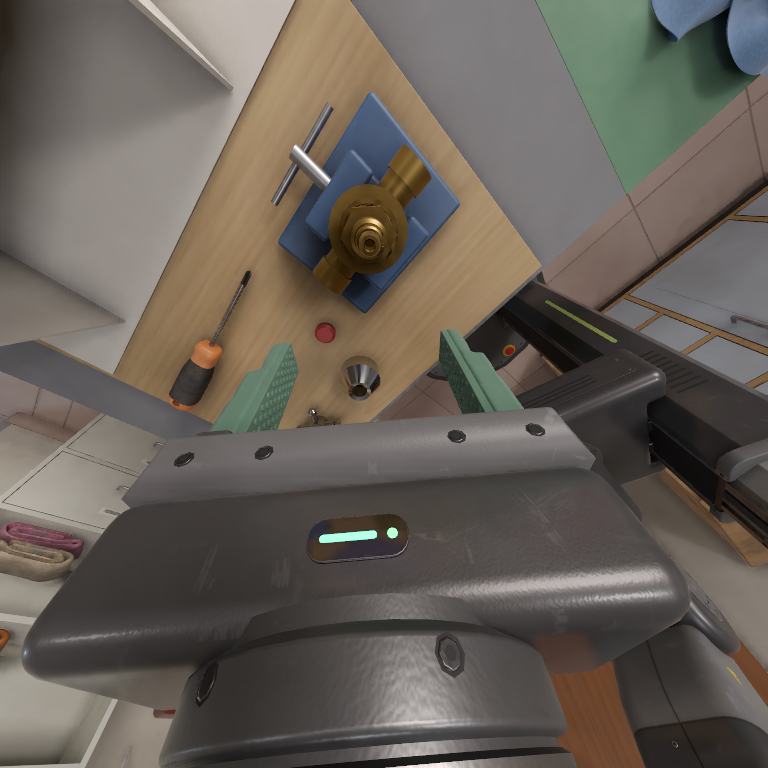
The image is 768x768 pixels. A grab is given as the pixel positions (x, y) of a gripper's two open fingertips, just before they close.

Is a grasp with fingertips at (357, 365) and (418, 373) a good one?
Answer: No

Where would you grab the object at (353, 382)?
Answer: [[334, 371], [386, 376]]

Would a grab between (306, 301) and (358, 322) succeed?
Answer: No

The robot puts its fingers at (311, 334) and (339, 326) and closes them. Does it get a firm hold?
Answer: Yes

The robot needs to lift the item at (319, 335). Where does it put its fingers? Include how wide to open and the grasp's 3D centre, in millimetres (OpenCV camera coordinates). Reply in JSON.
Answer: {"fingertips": [[307, 325], [344, 336]], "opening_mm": 45, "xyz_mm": [-69, -63, 327]}

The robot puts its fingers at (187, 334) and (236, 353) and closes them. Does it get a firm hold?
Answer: Yes

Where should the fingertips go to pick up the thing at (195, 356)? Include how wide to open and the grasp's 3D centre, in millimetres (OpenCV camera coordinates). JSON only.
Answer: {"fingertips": [[192, 331], [234, 352]], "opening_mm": 48, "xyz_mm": [-199, -49, 322]}

